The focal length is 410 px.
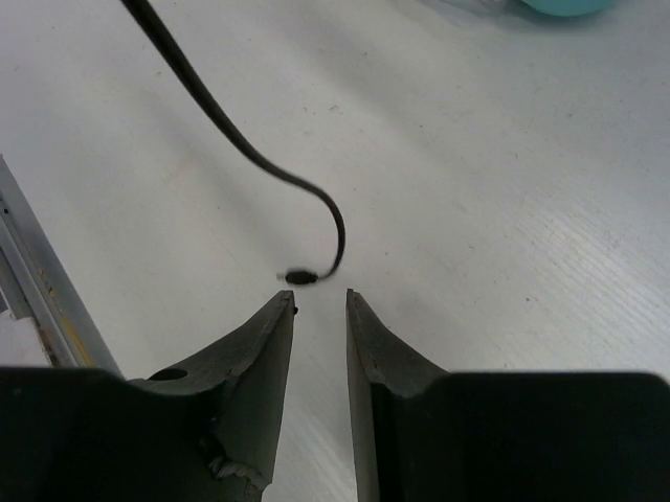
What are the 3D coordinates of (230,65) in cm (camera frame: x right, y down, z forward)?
(-7.5, -13.8, 29.3)

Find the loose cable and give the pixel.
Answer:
(252, 158)

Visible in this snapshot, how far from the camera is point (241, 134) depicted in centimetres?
26.9

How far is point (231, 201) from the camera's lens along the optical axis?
0.259 metres

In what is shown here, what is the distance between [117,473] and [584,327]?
214mm

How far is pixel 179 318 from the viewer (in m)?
0.242

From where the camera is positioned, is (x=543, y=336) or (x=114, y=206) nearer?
(x=543, y=336)

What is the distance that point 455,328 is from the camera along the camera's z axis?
0.685 ft

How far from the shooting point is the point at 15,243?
0.948 ft

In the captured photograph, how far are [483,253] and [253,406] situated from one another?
0.170m

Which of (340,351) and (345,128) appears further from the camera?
(345,128)

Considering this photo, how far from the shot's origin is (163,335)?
0.241 meters

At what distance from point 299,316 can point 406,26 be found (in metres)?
0.204

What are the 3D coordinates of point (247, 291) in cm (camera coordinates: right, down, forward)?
(-5.1, 2.0, 23.8)

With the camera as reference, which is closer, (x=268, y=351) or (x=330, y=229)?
(x=268, y=351)

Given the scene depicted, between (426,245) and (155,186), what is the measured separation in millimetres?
183

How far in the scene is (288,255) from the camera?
0.240 metres

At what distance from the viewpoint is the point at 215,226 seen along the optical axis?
25.6cm
